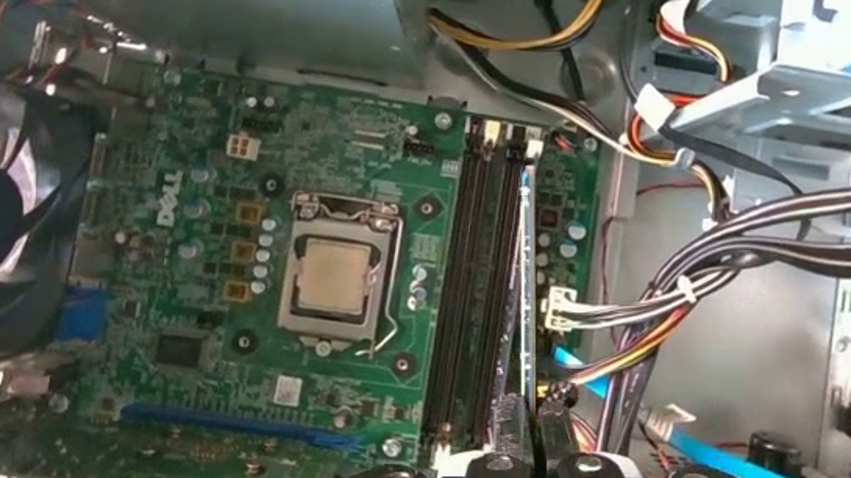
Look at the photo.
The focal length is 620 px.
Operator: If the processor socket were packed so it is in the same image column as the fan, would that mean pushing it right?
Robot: no
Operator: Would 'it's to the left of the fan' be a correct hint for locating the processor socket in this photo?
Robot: no
